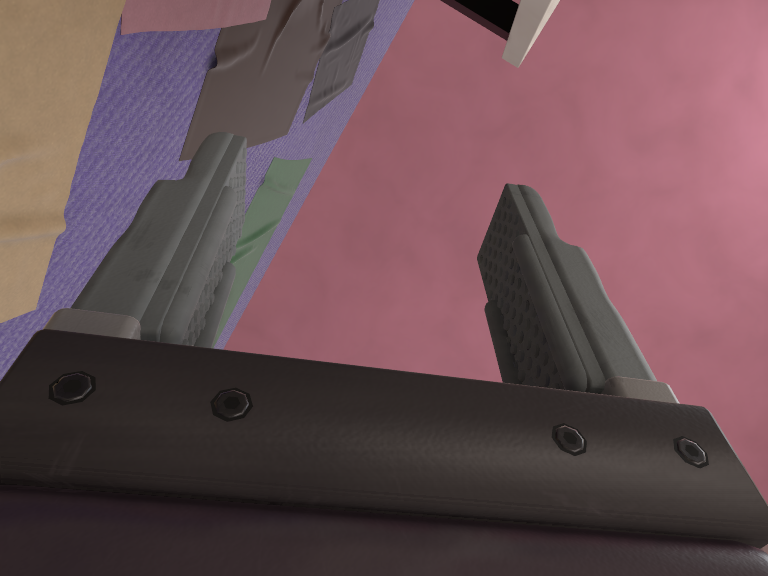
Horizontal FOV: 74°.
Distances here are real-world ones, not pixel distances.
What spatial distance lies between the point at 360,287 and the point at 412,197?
530 mm

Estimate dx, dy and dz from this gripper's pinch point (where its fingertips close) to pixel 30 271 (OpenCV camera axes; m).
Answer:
(-0.534, 0.000, 0.624)

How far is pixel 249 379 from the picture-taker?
64 millimetres

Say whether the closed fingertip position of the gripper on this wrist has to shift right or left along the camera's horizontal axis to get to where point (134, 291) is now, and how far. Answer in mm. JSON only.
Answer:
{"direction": "left", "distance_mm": 38}

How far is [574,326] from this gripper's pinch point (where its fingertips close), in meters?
0.073

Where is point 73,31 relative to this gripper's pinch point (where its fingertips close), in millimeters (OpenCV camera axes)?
(-364, -278, 453)

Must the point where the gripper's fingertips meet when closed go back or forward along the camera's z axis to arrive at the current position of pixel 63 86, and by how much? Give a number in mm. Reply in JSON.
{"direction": "forward", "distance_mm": 484}

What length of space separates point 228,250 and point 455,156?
7.980 feet

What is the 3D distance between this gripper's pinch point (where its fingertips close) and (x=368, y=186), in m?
2.435

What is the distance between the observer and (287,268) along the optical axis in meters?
2.674

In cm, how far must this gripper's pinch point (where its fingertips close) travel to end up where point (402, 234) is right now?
242.0

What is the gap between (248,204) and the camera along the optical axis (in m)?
1.459

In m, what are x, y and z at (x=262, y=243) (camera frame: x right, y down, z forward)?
(-0.429, -0.157, 1.800)

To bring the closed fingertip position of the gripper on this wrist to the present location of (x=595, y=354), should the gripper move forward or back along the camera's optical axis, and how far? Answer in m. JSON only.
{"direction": "back", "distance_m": 0.055}

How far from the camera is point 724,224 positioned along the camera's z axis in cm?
234.3

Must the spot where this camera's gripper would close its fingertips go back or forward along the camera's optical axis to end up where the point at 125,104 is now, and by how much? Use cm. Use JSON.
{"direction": "forward", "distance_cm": 60.7}

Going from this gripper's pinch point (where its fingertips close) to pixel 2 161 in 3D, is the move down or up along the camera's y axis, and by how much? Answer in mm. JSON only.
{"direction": "up", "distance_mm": 125}

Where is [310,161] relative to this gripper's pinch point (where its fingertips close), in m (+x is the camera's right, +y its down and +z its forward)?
(-0.251, -0.412, 1.612)

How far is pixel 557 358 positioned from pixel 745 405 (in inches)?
117.72

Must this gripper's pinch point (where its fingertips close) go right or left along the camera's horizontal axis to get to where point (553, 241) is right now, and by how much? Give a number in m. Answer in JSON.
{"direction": "right", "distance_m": 0.045}
